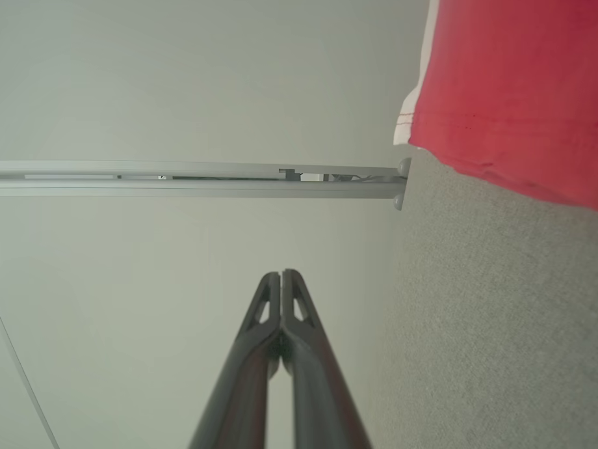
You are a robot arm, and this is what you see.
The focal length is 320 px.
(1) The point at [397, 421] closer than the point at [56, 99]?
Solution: yes
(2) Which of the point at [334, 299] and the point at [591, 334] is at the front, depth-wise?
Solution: The point at [591, 334] is closer to the camera.
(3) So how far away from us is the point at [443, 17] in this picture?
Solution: It's roughly 16.0 cm from the lens.
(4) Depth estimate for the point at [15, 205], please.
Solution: I'd say 57.3 cm.
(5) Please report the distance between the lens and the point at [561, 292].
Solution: Around 15.8 cm.
